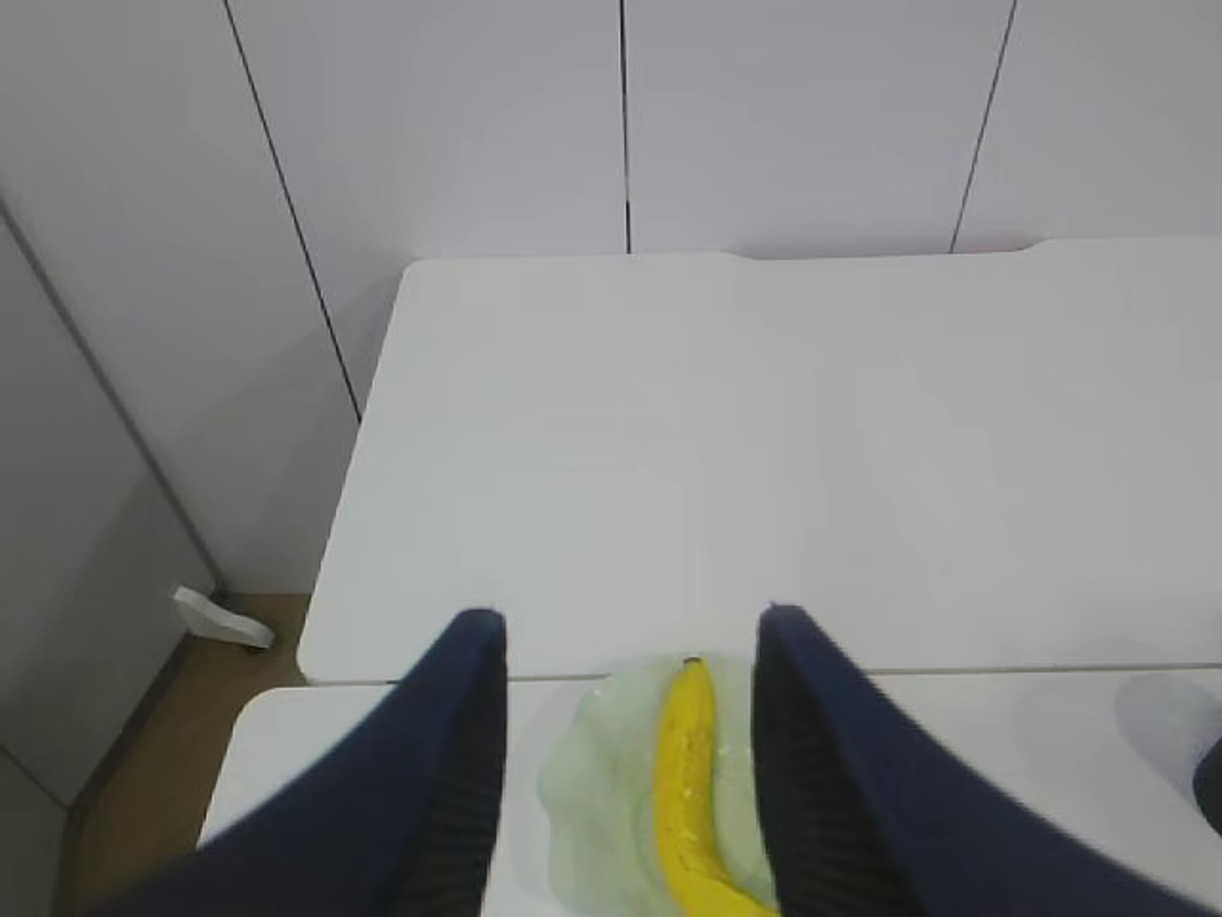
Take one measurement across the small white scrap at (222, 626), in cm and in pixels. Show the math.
Actual size ~ 17.7 cm
Endpoints: (170, 602), (267, 648)
Size in the image = sqrt((267 - 170)**2 + (648 - 602)**2) = 107 px
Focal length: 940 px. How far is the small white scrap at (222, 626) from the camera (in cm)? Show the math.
Depth = focal length * actual size / size in the image = 940 * 17.7 / 107 = 155.5 cm
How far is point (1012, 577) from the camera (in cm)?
79.9
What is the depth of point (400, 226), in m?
1.143
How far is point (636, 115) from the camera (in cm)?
103.8
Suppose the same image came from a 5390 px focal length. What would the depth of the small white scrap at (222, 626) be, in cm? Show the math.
Depth = focal length * actual size / size in the image = 5390 * 17.7 / 107 = 891.6 cm
